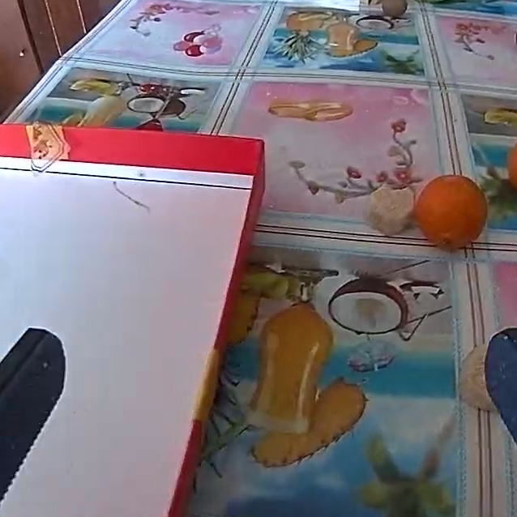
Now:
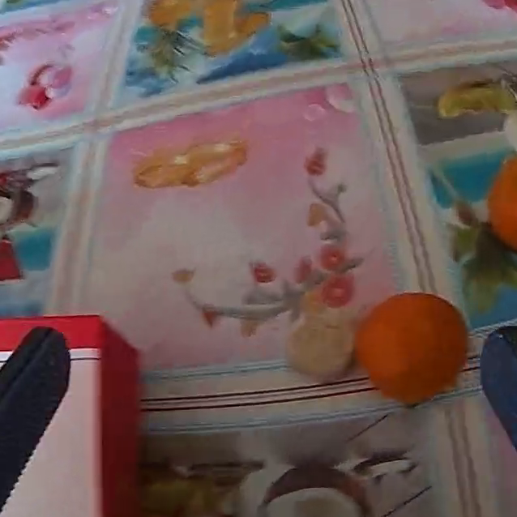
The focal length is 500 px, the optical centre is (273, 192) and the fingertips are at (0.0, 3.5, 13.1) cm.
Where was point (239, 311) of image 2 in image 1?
[334, 189]
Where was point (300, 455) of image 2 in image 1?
[363, 272]
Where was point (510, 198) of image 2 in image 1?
out of view
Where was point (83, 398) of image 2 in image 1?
[241, 187]
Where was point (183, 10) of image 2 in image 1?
[313, 25]
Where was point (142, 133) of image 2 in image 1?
[275, 85]
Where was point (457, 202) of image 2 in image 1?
[487, 165]
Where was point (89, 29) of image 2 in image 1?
[235, 19]
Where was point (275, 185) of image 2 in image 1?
[369, 131]
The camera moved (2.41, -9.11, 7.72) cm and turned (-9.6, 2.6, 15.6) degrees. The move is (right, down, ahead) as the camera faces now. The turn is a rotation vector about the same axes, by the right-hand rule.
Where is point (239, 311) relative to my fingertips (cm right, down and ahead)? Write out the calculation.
Match in image 1: (334, 189)
Lens distortion: small
Corrected for the turn = (334, 189) rotated by (9.6, -2.6, -15.6) degrees = (298, 92)
Disparity in y = 92 - 311 = -219 px
Pixels from centre = 92 - 192 = -100 px
Depth = (focal length × move down - pixels from centre × move ahead) / disparity = (500 × (-9.11) - (-100) × 7.72) / (-219) = (-4555 - (-772)) / (-219) = -3783 / (-219) = 17.3 cm
Right of the camera = (x - centre x) × depth / focal length = (239 - 273) × 17.3 / 500 = -1.2 cm
Down from the camera = (y - centre y) × depth / focal length = (311 - 192) × 17.3 / 500 = 4.1 cm
Offset = (right, down, depth) - fingertips = (-1.2, 4.1, 17.3) - (0.0, 3.5, 13.1) = (-1.2, 0.6, 4.2) cm
Between the fingers? no
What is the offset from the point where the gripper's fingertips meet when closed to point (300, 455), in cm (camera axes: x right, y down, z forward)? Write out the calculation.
Match in image 1: (363, 272)
Lens distortion: too large to triangulate
Depth by eye ≈ 13.6 cm
Right of the camera ≈ 0.8 cm
Down from the camera ≈ 8.0 cm
Offset = (right, down, depth) - fingertips = (0.8, 8.0, 13.6) - (0.0, 3.5, 13.1) = (0.8, 4.5, 0.5) cm
Between the fingers? no
